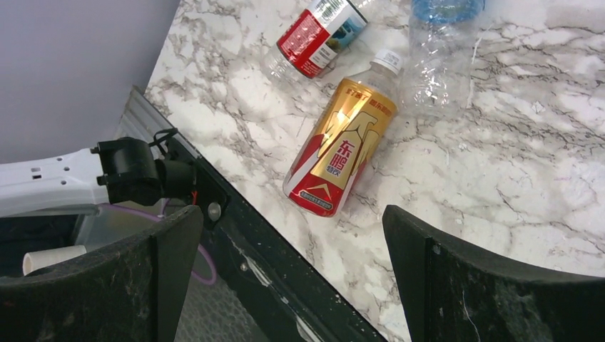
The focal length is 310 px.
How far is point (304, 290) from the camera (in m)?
0.399
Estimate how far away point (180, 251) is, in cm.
12.3
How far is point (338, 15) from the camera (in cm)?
32.8
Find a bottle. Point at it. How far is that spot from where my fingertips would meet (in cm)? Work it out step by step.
Where the fingertips would meet: pixel (290, 211), depth ~ 14.9 cm
Bottle: pixel (339, 147), depth ~ 30.8 cm
Ahead = object depth - fingertip depth = 30.8 - 14.9 = 15.9 cm
Right of the fingertips ~ 4.1 cm
Down from the fingertips ~ -4.3 cm
Distance = sqrt(ahead**2 + right**2 + down**2) = sqrt(15.9**2 + 4.1**2 + (-4.3)**2) = 17.0 cm
